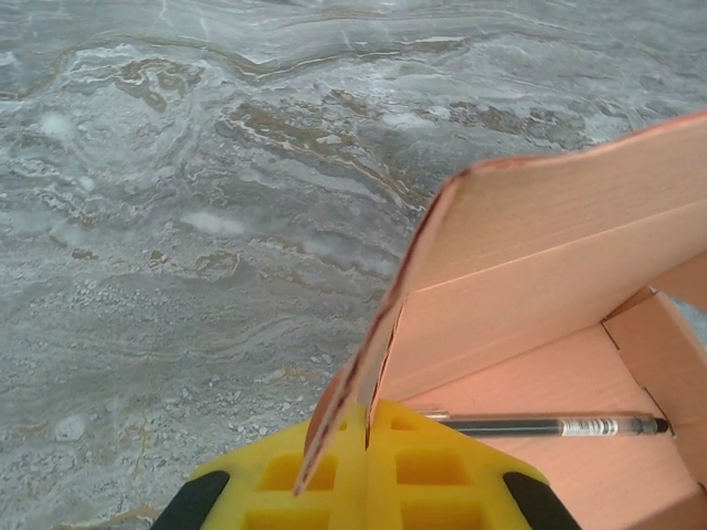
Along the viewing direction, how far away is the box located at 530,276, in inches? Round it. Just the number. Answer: 5
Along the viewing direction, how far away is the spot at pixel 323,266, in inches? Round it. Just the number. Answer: 9
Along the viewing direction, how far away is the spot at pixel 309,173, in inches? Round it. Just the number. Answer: 10
